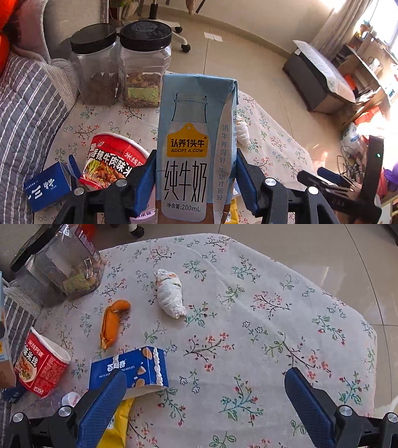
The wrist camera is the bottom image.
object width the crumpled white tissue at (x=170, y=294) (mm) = 36
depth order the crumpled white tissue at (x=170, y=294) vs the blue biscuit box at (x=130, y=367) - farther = crumpled white tissue
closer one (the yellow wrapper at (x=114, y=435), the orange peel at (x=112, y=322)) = yellow wrapper
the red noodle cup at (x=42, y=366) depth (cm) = 21
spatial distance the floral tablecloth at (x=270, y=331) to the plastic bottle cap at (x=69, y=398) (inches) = 11
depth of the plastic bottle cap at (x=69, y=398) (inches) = 8
